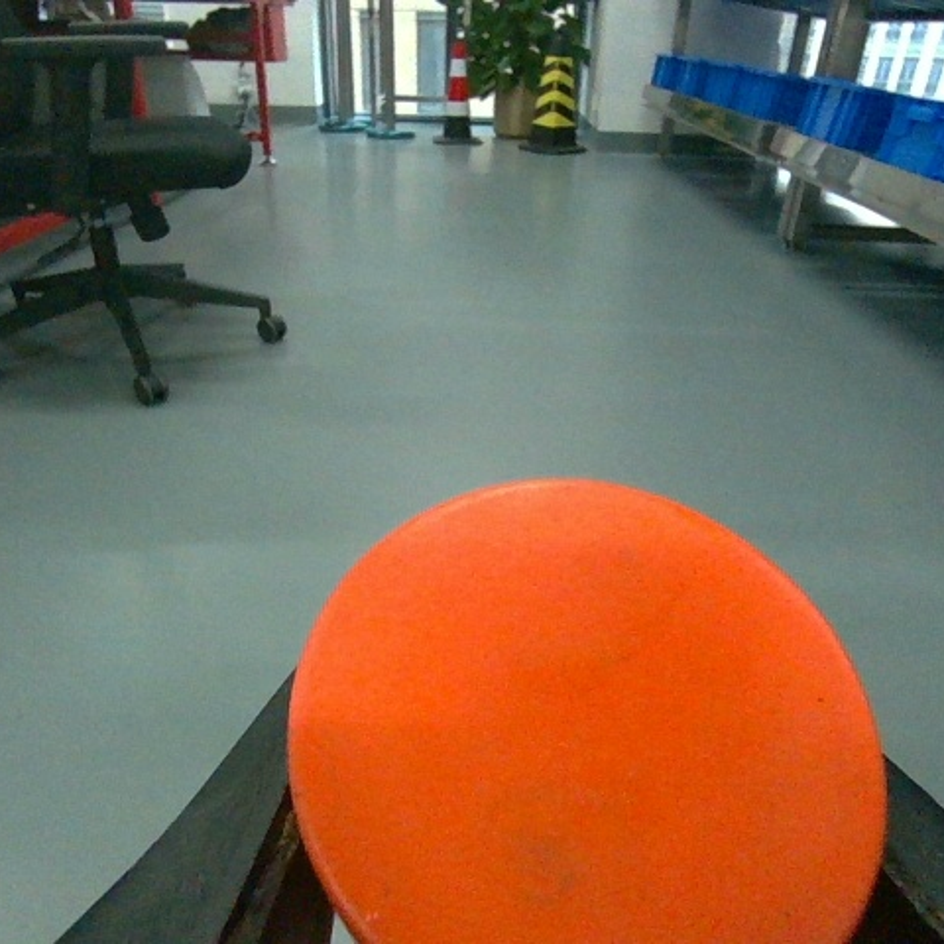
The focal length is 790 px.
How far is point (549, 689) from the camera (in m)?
0.064
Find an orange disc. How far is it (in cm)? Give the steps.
Location: (581, 726)
Edges: (290, 711), (870, 711)
Size in pixels = 870 - 290 = 580 px
Physical size ~ 4.7 cm
Distance from the camera = focal length * physical size / size in pixels = 790 * 4.7 / 580 = 6.4 cm
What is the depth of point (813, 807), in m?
0.061
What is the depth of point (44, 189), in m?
1.348
